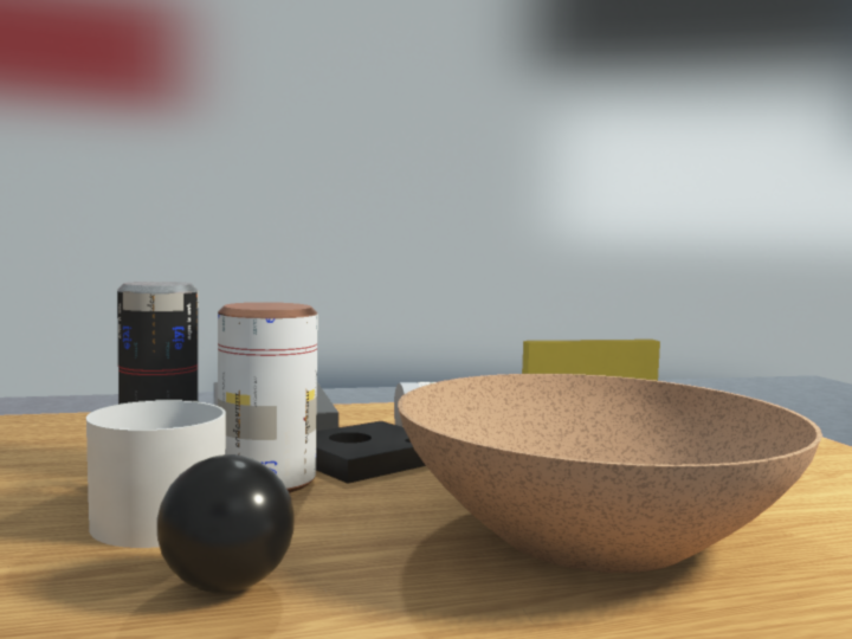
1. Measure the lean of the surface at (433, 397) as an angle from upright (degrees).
About 16°.
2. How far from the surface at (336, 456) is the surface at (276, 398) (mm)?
About 73 mm.
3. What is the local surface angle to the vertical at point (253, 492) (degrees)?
About 40°.
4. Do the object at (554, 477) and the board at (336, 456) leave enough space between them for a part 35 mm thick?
Yes.
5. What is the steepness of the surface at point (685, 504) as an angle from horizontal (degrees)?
About 60°.
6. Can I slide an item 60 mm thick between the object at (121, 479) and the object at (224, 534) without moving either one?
No.
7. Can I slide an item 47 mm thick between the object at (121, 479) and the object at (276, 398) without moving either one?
No.
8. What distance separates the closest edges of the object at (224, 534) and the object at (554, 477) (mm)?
About 72 mm.
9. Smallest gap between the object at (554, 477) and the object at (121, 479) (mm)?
About 102 mm.
